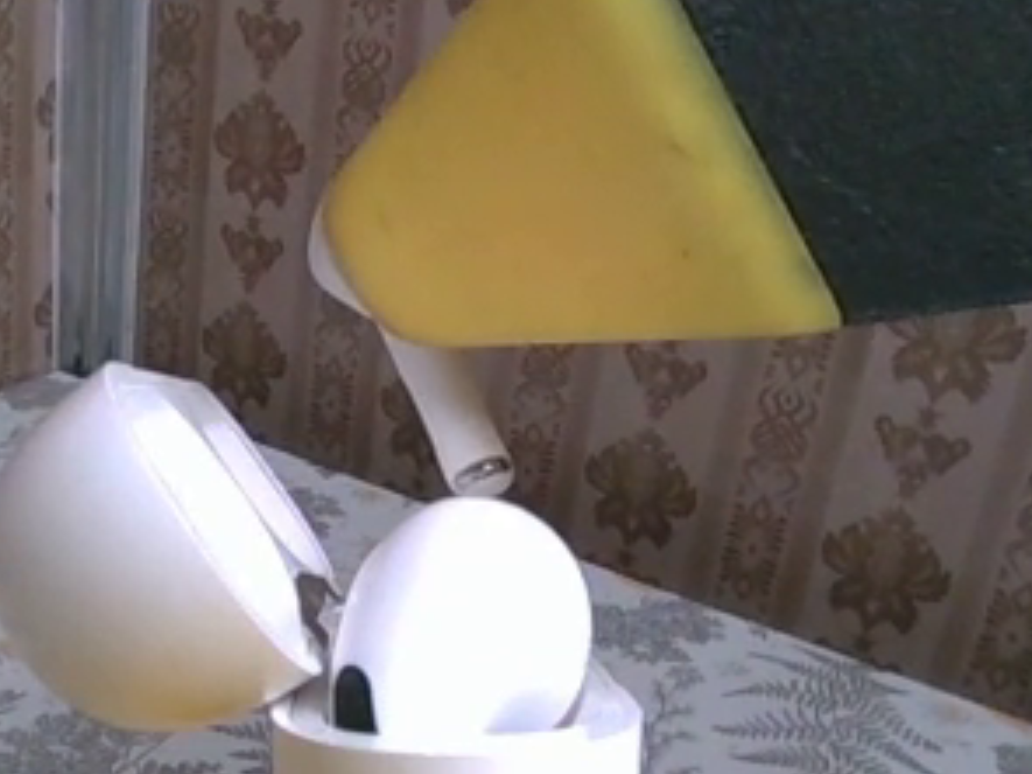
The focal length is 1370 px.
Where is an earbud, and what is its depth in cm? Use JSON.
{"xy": [463, 635], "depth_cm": 7.8}
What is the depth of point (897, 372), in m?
0.694
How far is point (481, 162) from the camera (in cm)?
9.9
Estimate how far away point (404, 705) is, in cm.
7.6
